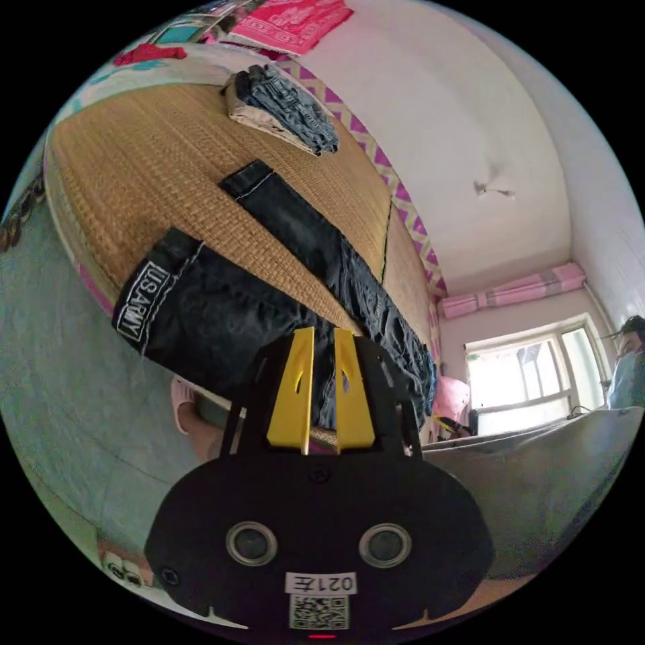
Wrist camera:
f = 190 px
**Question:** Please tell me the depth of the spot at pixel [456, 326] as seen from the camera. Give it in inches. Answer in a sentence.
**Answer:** The estimated depth of the spot at pixel [456, 326] from the camera is 88.3 inches.

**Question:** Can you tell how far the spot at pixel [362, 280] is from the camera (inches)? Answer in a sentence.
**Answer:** The camera sees the spot at pixel [362, 280] at a depth of 23.9 inches.

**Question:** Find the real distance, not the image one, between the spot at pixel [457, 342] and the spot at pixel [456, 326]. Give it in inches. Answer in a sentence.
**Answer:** The distance from the spot at pixel [457, 342] to the spot at pixel [456, 326] is 10.4 inches.

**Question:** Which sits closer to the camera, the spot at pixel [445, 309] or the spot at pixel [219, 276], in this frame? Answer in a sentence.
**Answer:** Between the spot at pixel [445, 309] and the spot at pixel [219, 276], the one that comes first in depth is the spot at pixel [219, 276].

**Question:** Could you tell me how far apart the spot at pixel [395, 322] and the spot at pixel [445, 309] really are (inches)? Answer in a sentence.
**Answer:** From the spot at pixel [395, 322] to the spot at pixel [445, 309] it is 81.6 inches.

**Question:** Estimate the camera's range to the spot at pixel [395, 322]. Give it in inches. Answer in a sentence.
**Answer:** The spot at pixel [395, 322] lies at roughly 31.8 inches from the camera.

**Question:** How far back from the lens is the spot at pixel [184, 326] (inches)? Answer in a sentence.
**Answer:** From where the picture was taken, the spot at pixel [184, 326] is about 7.5 inches away.

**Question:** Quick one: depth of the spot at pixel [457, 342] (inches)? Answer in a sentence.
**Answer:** In this image, the depth of the spot at pixel [457, 342] is roughly 83.0 inches.

